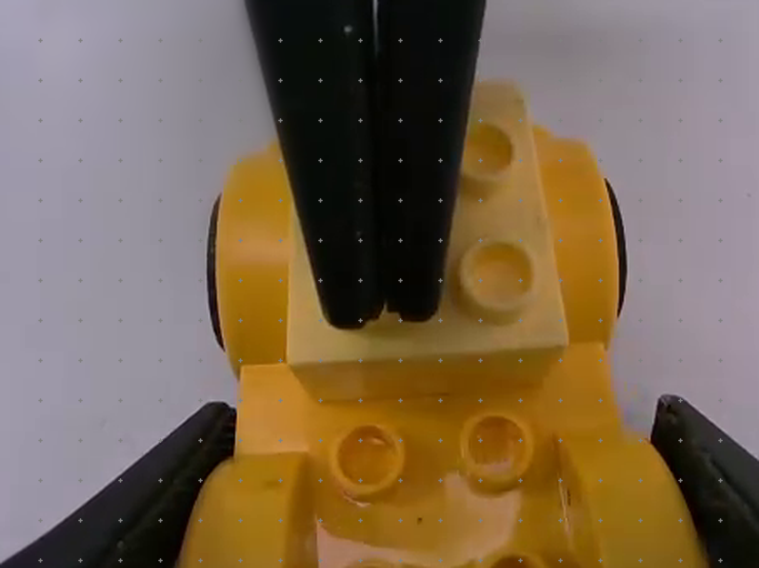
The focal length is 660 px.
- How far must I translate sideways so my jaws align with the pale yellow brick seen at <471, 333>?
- right: 0.3 cm
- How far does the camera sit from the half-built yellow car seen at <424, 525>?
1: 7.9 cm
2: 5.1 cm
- 1
